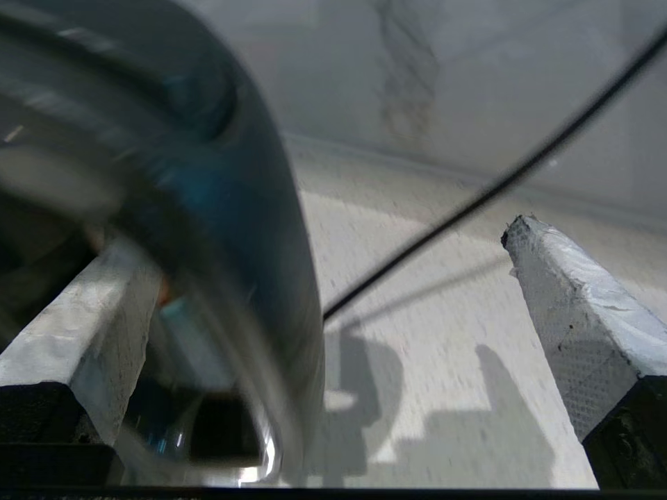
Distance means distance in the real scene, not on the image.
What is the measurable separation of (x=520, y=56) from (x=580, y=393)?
7.97 inches

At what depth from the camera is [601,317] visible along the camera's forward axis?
0.300ft

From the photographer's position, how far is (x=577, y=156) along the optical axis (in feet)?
0.890

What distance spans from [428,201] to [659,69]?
16.2 centimetres

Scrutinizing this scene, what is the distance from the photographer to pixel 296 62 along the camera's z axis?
279mm

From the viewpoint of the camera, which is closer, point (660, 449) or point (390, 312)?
point (660, 449)

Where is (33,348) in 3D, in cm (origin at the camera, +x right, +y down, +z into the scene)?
(-5.4, 1.8, 7.7)

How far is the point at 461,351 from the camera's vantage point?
0.987 feet

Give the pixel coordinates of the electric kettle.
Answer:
(61, 173)

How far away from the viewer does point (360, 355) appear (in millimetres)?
296

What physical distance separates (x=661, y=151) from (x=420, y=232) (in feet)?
0.513

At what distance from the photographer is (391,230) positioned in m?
0.364

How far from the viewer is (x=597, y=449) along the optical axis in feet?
0.290

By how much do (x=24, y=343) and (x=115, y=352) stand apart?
17 millimetres

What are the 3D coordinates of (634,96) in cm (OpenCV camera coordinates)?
(15.3, -7.8, 24.2)

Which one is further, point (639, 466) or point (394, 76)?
point (394, 76)

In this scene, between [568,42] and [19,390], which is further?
[568,42]

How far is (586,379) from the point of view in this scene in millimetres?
93
